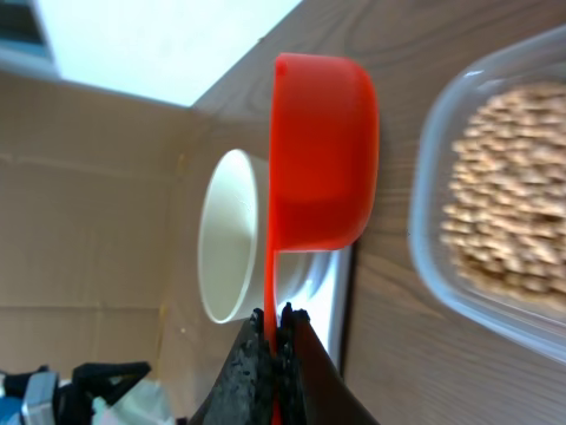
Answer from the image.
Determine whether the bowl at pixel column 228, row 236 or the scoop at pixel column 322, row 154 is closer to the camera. the scoop
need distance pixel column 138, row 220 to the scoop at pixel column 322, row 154 1063 millimetres
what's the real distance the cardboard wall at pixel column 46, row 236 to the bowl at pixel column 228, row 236 775 millimetres
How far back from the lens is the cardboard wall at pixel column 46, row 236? 981 millimetres
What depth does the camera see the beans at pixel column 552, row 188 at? 158 millimetres
